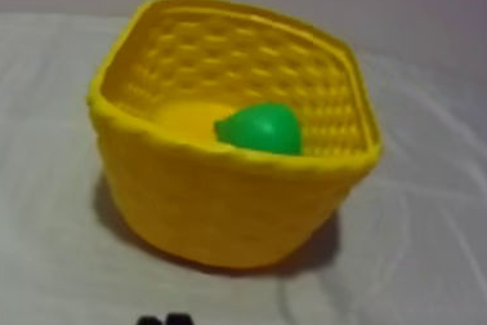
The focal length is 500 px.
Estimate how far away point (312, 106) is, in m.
0.420
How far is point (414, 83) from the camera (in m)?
0.582
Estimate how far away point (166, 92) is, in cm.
44.3
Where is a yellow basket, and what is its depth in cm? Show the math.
Position in the image: (227, 204)
Opposite edges: (100, 70), (347, 194)
Apparent span = √((347 − 100)² + (194 − 70)²) = 276 px
True span ≈ 16.4 cm
Depth = focal length × true span ÷ apparent span = 500 × 16.4 ÷ 276 = 29.7 cm
